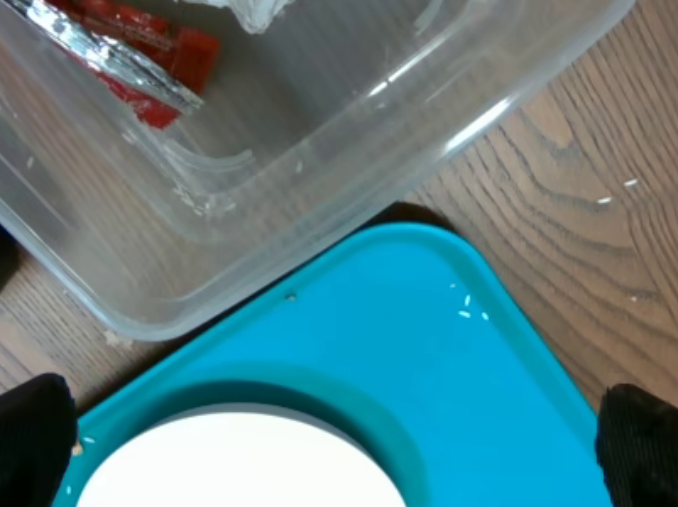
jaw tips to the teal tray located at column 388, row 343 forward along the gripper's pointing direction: 15.7 centimetres
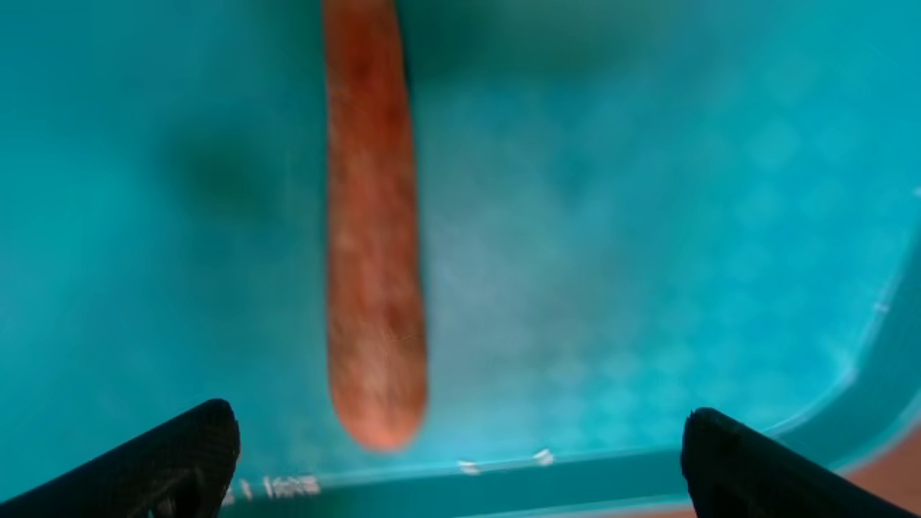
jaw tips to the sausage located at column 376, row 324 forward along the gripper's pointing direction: 2.3 centimetres
